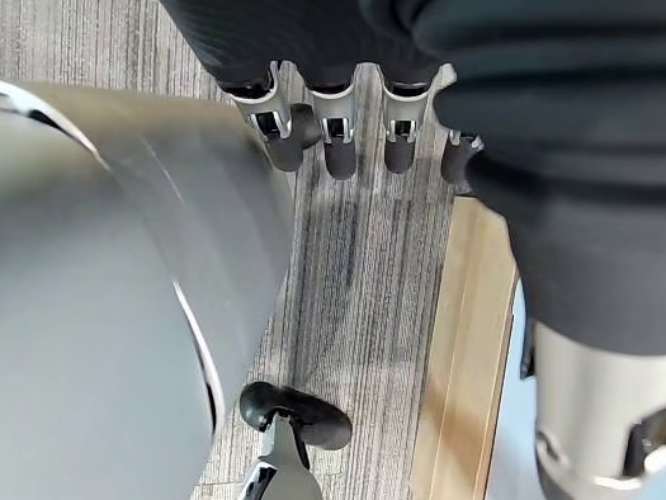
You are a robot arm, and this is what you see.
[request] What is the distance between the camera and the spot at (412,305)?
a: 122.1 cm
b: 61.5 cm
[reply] b
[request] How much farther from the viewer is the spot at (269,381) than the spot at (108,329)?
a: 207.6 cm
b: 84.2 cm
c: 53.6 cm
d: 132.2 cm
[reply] c
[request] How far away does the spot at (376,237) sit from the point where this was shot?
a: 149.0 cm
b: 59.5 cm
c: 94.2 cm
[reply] b
